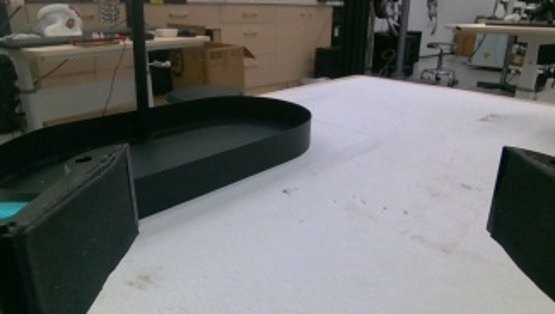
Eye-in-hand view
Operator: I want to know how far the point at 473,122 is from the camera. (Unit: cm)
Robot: Roughly 47.0 cm.
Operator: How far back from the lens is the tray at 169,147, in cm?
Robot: 37.1 cm from the camera.
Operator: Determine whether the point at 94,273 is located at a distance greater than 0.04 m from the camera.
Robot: yes
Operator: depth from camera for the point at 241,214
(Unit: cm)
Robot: Roughly 25.7 cm.
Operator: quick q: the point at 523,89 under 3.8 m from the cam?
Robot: yes
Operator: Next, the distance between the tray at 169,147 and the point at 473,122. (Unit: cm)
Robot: Looks like 37.3 cm.
